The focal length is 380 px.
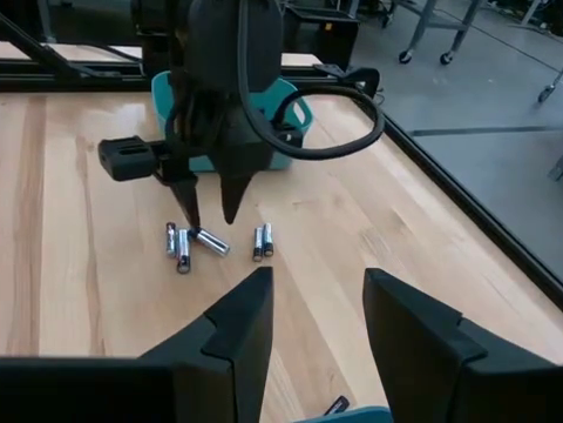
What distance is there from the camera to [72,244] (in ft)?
1.256

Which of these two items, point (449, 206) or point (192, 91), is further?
point (449, 206)

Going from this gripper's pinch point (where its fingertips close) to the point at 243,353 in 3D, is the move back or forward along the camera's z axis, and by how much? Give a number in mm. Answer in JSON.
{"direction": "back", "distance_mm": 46}

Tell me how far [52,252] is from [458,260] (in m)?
0.459

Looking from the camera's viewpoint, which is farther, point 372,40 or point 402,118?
point 372,40

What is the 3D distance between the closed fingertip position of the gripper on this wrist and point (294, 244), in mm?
334

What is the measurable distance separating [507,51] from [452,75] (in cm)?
177.0

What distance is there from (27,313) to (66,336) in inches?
1.67

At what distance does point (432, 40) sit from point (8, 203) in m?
4.895

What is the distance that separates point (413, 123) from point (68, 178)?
261.3 cm

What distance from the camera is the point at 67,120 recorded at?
1.753ft

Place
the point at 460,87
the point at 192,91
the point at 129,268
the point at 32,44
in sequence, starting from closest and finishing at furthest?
the point at 192,91 → the point at 129,268 → the point at 32,44 → the point at 460,87

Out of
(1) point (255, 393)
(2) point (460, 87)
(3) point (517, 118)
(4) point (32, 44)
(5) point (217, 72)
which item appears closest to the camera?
(1) point (255, 393)

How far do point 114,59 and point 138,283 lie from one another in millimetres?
492

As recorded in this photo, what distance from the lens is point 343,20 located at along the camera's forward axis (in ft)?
7.860

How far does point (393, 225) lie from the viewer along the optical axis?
50.1 centimetres

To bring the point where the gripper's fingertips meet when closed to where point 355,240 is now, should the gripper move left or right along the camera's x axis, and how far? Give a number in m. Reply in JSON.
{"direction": "right", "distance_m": 0.080}

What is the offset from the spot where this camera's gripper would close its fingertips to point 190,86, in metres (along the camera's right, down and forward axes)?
(-0.081, -0.114, 0.180)

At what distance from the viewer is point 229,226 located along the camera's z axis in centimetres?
44.4

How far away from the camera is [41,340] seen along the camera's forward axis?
0.308m

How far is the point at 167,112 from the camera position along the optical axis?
1.783 feet

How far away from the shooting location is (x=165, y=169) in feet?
1.034

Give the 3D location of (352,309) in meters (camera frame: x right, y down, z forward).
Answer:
(0.073, 0.101, 0.389)

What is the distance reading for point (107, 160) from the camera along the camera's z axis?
28.7 centimetres

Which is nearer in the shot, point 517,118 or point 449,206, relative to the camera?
point 449,206

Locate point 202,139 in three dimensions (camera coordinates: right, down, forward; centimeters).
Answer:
(-6.2, -5.7, 30.1)

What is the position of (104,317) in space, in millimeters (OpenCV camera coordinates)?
(-155, 93, 332)
